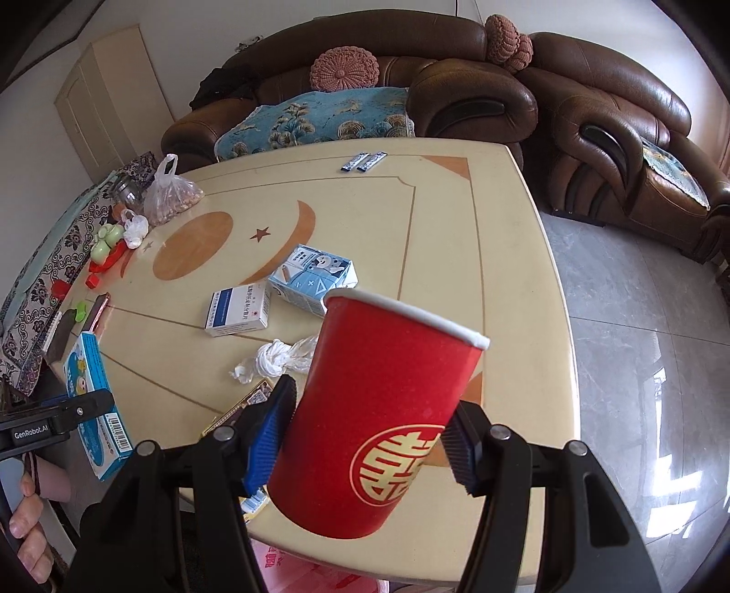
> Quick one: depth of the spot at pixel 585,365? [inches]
~25.5 inches
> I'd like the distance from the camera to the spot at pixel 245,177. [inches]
~23.9 inches
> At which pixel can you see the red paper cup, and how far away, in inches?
379,420, 2.9 inches
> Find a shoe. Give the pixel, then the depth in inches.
I'd need a view that shows the shoe, and this one doesn't.
